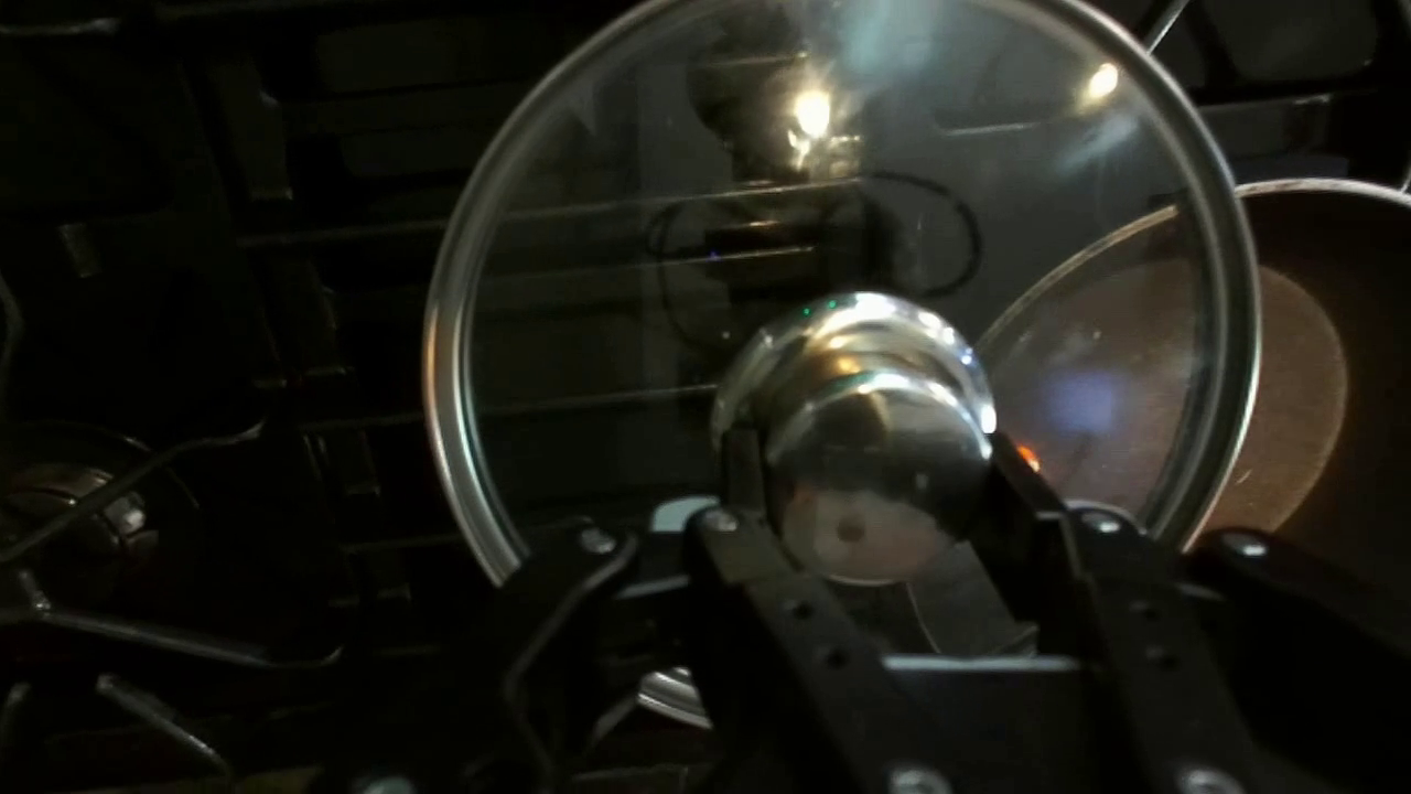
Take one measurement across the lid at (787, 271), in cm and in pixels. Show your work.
Actual size ≈ 18.2 cm
Edges: (429, 307), (1244, 227)
Size in pixels = √((1244 - 429)² + (307 - 227)²) = 819 px
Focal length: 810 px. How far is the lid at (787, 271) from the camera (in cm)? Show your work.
Depth = focal length × actual size / size in pixels = 810 × 18.2 / 819 = 18.0 cm
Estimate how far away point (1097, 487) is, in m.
0.21
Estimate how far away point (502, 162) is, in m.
0.17
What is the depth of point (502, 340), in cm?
19.2
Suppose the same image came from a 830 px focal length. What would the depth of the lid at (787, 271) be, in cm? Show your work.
Depth = focal length × actual size / size in pixels = 830 × 18.2 / 819 = 18.4 cm
